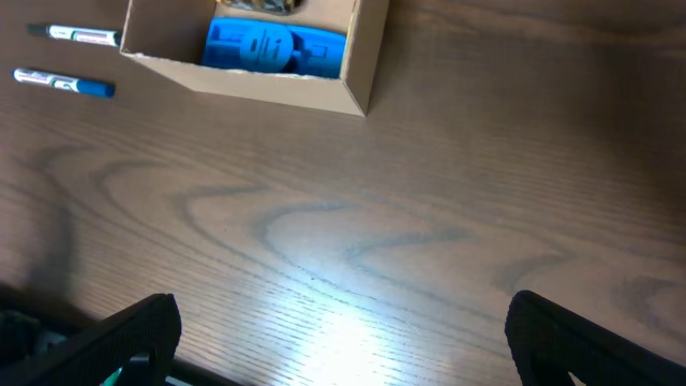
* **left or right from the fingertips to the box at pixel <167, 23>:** Left
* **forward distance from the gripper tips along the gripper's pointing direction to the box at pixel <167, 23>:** 0.280 meters
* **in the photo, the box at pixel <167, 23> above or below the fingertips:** Above
